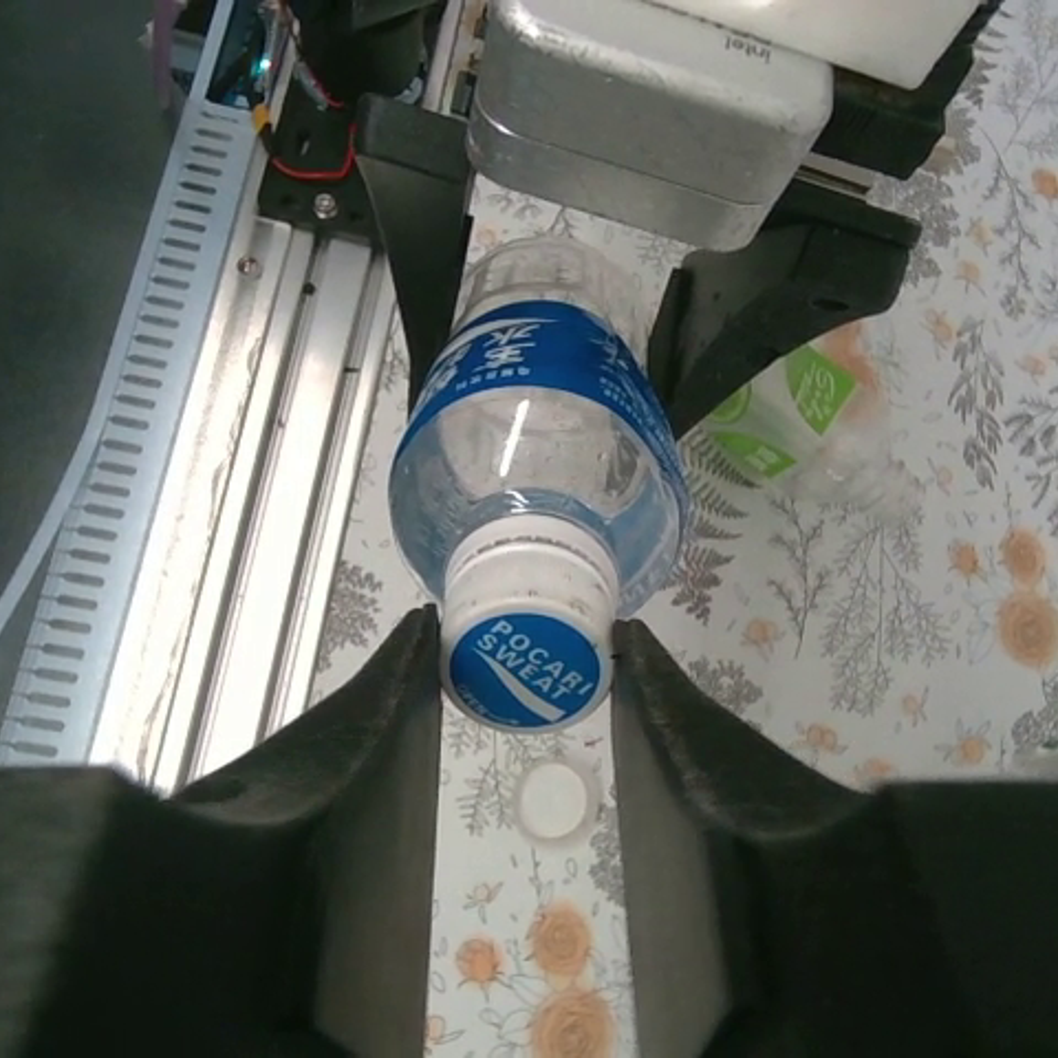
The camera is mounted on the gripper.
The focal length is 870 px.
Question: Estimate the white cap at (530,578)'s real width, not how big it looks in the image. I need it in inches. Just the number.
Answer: 1.0

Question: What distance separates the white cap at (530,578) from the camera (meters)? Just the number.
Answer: 0.136

